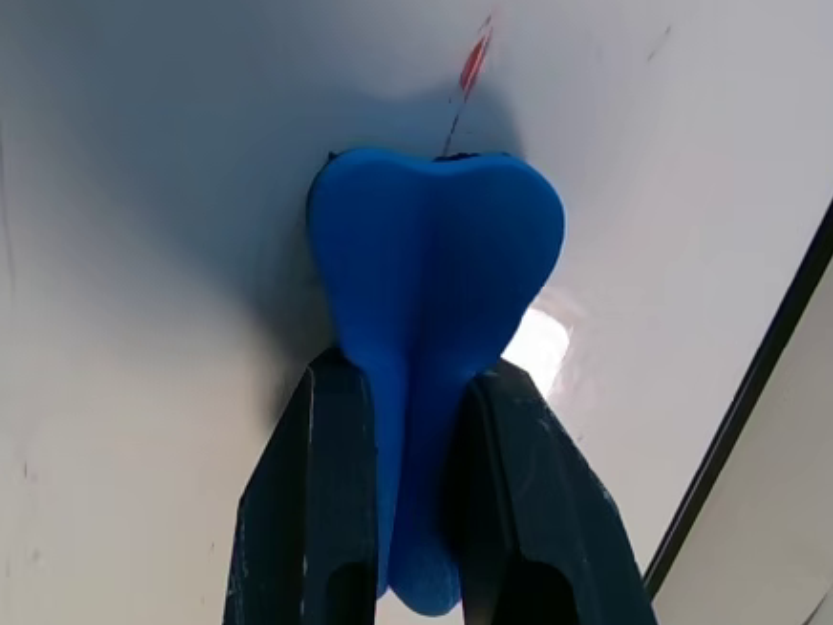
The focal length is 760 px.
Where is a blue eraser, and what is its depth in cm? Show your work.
Position in the image: (436, 268)
Edge pixels: (436, 159), (436, 614)
Size in the image = 614 − 159 = 455 px
Real size ≈ 6.8 cm
Depth = focal length × real size ÷ size in the image = 760 × 6.8 ÷ 455 = 11.4 cm
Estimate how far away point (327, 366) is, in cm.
10.6
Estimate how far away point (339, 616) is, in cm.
7.5
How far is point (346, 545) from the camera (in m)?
0.078
